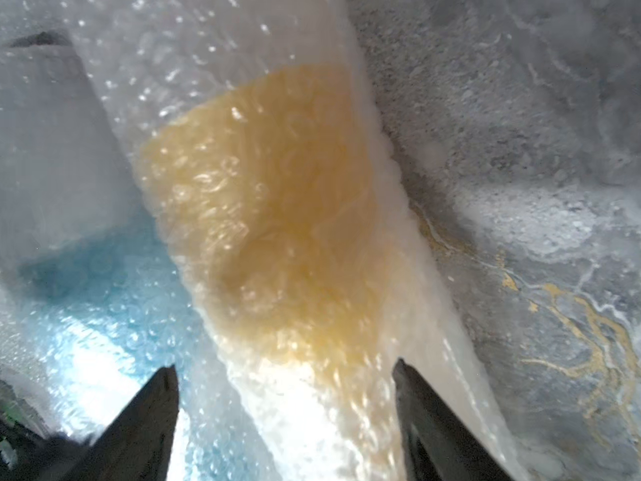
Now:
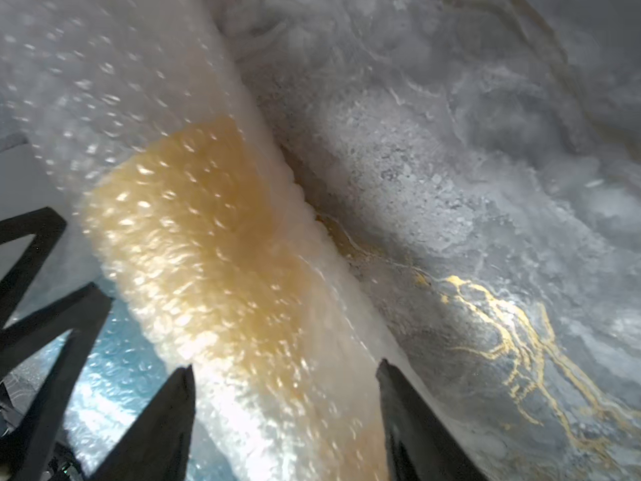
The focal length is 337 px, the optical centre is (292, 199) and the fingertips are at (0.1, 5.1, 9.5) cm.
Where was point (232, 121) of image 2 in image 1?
[346, 69]
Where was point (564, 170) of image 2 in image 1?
out of view
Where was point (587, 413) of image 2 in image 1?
out of view
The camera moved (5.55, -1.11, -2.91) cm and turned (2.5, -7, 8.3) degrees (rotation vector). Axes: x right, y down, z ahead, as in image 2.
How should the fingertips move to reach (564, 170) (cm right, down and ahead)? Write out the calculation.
Same point in image 1: out of view, so can't triangulate
Depth by eye ≈ 12.6 cm
Right of the camera = (x − centre x) × depth ÷ focal length = (564 − 292) × 12.6 ÷ 337 = 10.2 cm
Down from the camera = (y − centre y) × depth ÷ focal length = (170 − 199) × 12.6 ÷ 337 = -1.1 cm
Offset = (right, down, depth) − fingertips = (10.2, -1.1, 12.6) − (0.1, 5.1, 9.5) = (10.1, -6.2, 3.1) cm
Would closing now pinch that exact spot? no
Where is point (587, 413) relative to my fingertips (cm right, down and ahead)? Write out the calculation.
Same point in image 1: out of view, so can't triangulate
Depth by eye ≈ 14.1 cm
Right of the camera ≈ 12.4 cm
Down from the camera ≈ 8.4 cm
Offset = (right, down, depth) − fingertips = (12.4, 8.4, 14.1) − (0.1, 5.1, 9.5) = (12.3, 3.3, 4.6) cm
Would closing now pinch that exact spot? no
